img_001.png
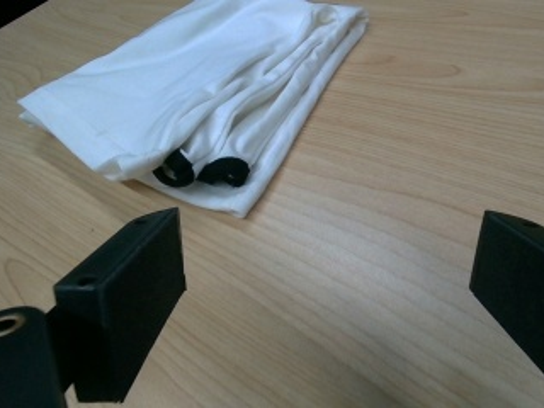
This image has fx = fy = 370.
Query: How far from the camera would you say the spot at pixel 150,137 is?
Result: 20.0 cm
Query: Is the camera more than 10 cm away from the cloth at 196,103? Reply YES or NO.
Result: YES
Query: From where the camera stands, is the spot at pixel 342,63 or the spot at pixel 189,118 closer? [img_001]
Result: the spot at pixel 189,118
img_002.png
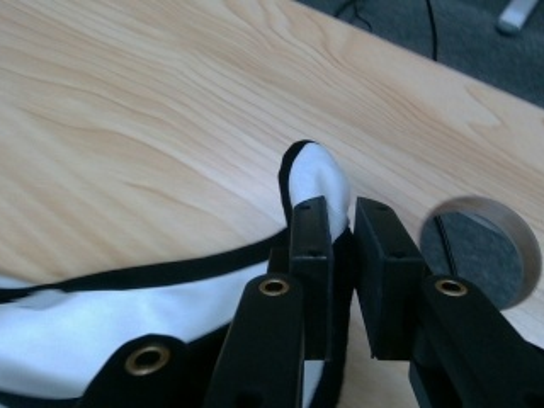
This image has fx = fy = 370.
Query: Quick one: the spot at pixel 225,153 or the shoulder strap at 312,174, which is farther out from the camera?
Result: the spot at pixel 225,153
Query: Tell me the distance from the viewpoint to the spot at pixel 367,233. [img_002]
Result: 8.6 cm
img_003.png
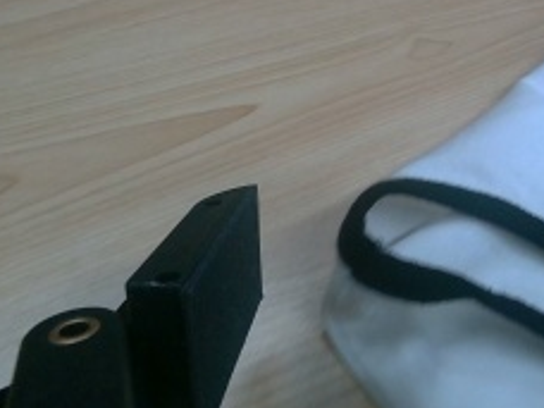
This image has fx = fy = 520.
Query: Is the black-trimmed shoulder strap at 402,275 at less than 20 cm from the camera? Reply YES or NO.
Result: YES
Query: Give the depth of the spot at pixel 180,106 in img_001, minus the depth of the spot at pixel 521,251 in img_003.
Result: 6.9 cm
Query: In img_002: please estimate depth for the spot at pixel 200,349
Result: 6.5 cm
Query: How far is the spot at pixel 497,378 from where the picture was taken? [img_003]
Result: 11.8 cm
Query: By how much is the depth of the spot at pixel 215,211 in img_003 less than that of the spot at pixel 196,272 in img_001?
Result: 7.6 cm
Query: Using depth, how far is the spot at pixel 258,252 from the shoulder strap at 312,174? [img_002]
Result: 4.8 cm
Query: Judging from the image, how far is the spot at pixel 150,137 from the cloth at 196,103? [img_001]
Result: 3.1 cm
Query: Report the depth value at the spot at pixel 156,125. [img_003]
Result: 17.1 cm
